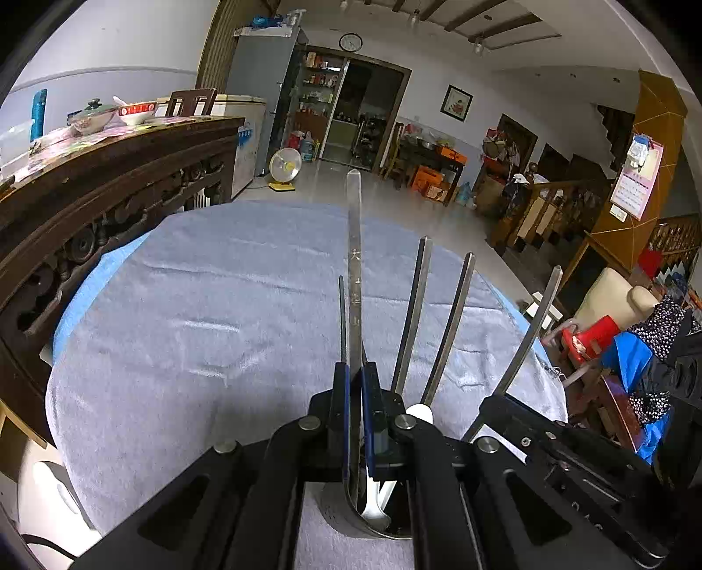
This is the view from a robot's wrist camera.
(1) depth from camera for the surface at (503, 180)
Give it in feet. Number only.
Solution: 13.0
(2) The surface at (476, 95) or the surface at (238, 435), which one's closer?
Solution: surface at (238, 435)
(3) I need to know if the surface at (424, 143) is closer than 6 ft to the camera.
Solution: nope
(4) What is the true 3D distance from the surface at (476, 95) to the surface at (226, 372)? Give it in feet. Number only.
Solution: 16.7
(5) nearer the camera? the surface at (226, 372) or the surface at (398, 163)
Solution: surface at (226, 372)
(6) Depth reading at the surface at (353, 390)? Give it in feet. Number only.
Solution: 0.4
